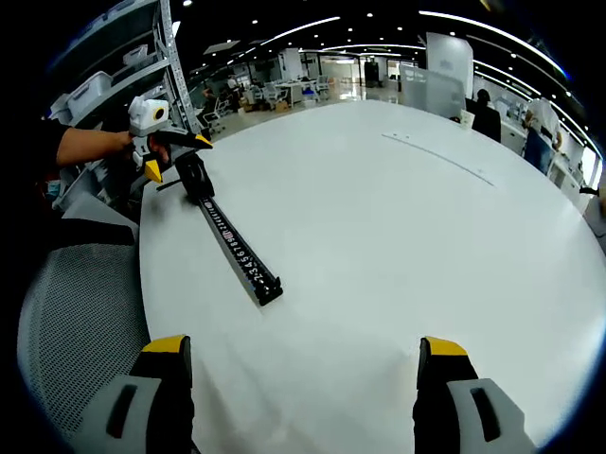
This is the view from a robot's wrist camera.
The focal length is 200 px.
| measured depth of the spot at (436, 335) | 12.6 cm |
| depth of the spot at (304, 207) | 24.8 cm |
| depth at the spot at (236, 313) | 16.7 cm |
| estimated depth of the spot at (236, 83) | 397.5 cm |
